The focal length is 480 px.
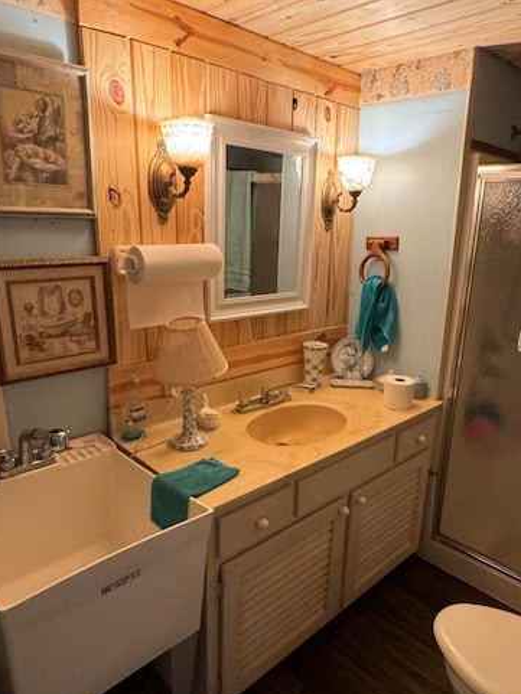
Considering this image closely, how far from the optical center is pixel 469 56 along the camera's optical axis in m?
1.77

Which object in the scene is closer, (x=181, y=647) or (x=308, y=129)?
(x=181, y=647)

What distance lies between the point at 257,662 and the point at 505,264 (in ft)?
5.49

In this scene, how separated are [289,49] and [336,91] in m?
0.29

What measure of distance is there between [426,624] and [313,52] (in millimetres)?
2286

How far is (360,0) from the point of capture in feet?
4.73

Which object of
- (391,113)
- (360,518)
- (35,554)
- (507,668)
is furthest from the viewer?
(391,113)

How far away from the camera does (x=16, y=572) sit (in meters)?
1.41

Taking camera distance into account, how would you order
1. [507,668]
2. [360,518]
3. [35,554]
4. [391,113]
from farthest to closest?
[391,113] > [360,518] > [35,554] > [507,668]

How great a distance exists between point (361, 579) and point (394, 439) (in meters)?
0.56

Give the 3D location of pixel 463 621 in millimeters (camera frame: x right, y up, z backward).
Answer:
(580, -779, -1309)

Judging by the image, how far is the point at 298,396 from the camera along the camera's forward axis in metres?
2.05

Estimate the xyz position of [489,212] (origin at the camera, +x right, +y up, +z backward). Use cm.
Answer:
(91, 52, -187)

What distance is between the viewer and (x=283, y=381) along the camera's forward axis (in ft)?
6.99

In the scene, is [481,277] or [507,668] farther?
[481,277]

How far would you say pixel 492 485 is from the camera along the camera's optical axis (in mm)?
1975

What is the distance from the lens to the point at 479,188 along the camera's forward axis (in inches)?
74.0

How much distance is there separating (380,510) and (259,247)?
1.13 m

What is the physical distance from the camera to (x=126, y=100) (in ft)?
4.94

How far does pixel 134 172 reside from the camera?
1561 millimetres

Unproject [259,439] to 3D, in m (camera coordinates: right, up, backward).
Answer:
(0.00, -0.36, -1.86)

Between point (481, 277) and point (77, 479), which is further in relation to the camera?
point (481, 277)

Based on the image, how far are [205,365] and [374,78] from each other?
1.50 metres
